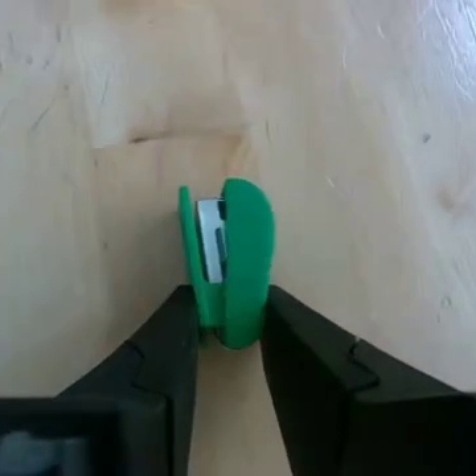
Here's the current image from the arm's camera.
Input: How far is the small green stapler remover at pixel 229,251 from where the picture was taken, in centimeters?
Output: Depth: 9.6 cm.
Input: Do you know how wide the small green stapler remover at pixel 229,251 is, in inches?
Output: The small green stapler remover at pixel 229,251: about 0.7 in.
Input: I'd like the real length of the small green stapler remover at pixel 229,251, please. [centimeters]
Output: Roughly 3.7 cm at its longest.
